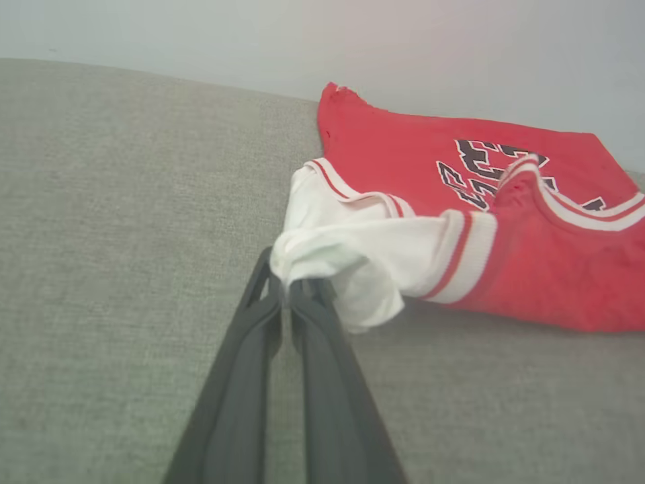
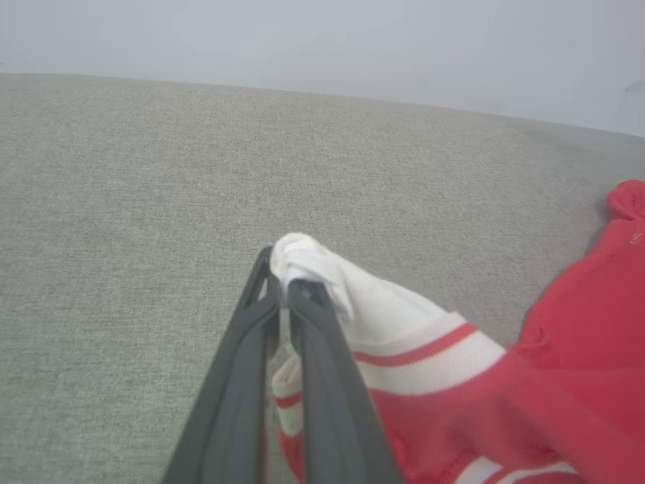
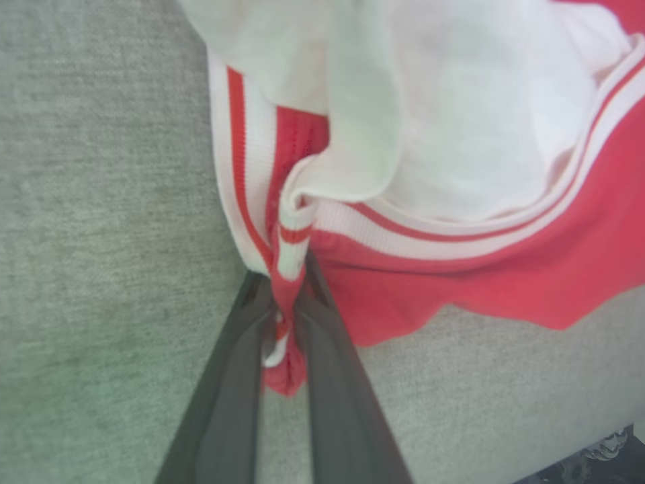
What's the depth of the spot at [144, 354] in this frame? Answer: 0.087 m
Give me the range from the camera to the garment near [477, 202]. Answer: 0.103 m
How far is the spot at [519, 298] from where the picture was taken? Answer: 0.124 m
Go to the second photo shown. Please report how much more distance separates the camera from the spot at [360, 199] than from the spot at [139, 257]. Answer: 0.065 m
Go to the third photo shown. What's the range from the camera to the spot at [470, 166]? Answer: 0.098 m
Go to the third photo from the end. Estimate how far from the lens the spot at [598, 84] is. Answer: 0.542 m
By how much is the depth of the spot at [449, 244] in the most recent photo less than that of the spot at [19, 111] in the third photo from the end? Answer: 0.119 m
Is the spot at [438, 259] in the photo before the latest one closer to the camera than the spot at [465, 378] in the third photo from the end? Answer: no
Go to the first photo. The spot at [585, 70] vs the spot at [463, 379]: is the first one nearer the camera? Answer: no
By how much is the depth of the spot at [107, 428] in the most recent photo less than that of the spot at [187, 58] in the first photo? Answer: 0.384 m
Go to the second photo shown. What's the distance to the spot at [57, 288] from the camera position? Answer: 0.157 m
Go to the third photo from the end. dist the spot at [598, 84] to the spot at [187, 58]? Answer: 0.662 m
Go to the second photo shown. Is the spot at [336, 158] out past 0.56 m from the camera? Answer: no
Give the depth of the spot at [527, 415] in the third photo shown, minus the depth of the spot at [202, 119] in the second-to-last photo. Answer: -0.136 m
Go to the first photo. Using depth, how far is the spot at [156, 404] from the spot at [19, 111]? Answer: 0.253 m
